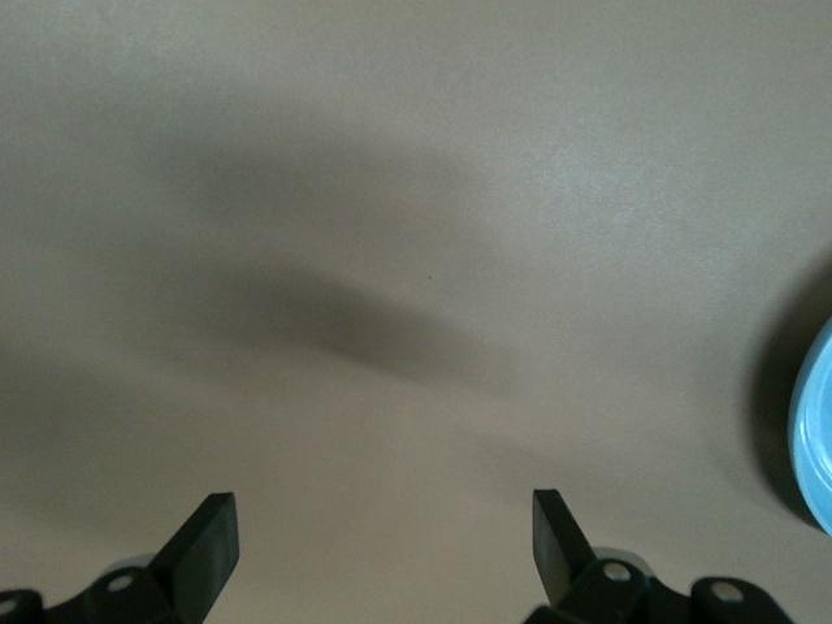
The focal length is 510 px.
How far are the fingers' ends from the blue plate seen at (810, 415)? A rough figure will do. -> roughly 24cm
